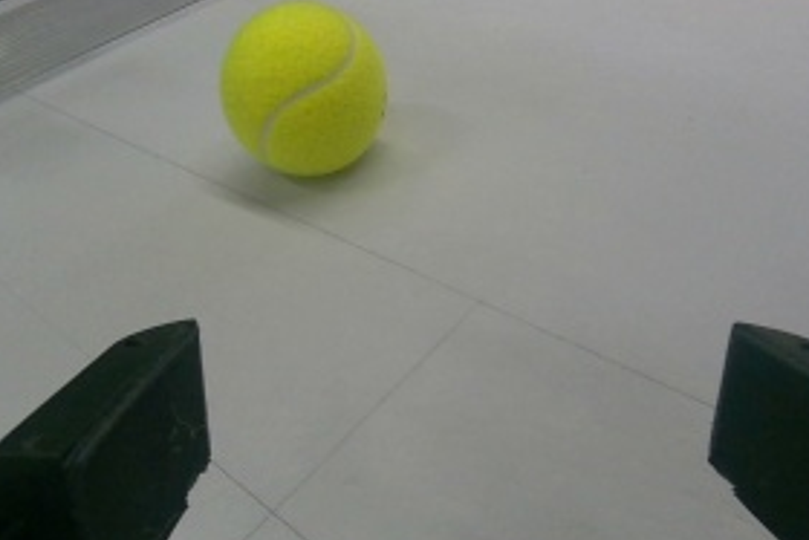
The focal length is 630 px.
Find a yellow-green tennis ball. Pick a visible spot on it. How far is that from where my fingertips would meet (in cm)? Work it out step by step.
Where the fingertips would meet: at (450, 359), depth: about 11.2 cm
Yellow-green tennis ball: at (304, 85), depth: about 22.9 cm
Forward = object depth - fingertip depth = 22.9 - 11.2 = 11.7 cm
Right of the fingertips: about -4.4 cm
Down from the fingertips: about -9.4 cm
Total distance = sqrt(forward^2 + right^2 + down^2) = sqrt(11.7^2 + (-4.4)^2 + (-9.4)^2) = 15.6 cm
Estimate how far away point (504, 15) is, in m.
0.372
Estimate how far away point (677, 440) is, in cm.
16.4
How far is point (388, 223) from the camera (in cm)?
24.4
